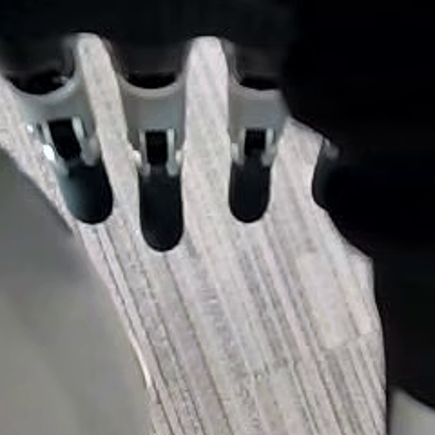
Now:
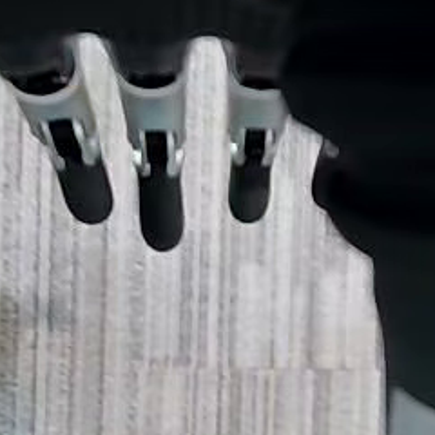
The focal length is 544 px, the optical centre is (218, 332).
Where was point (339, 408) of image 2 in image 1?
hidden
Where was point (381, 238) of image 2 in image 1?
on the gripper
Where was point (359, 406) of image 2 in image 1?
out of view
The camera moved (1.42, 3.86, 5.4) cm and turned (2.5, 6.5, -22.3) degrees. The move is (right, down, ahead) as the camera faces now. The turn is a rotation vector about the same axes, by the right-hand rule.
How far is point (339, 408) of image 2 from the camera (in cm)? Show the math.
In image 1: hidden, so can't triangulate
Depth ≈ 57.4 cm
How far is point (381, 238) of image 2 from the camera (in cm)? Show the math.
In image 1: it moves with the camera, so can't triangulate
Depth ≈ 5.2 cm
